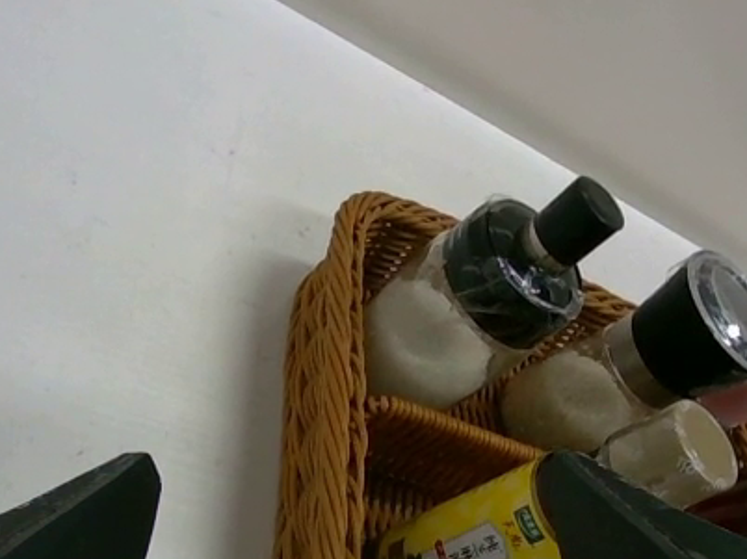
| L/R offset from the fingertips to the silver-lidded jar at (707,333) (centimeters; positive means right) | 14.2 |
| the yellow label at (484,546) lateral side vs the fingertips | right |
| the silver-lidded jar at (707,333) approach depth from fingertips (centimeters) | 12.4 |
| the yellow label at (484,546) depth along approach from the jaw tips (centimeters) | 3.3 |
